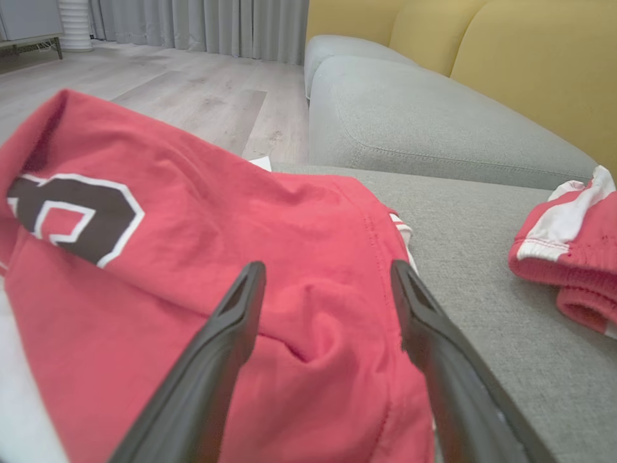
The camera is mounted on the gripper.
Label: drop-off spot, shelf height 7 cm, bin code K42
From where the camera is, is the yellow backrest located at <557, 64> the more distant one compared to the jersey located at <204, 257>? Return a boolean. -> true
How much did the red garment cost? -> The photo can't show that.
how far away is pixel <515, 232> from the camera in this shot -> 236 mm
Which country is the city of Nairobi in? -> Kenya
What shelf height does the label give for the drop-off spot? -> 7 cm
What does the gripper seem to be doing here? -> It seems to be handling or folding clothing on a sofa.
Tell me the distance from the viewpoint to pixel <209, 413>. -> 61 mm
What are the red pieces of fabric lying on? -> The red pieces of fabric are lying on a grey sofa seat.
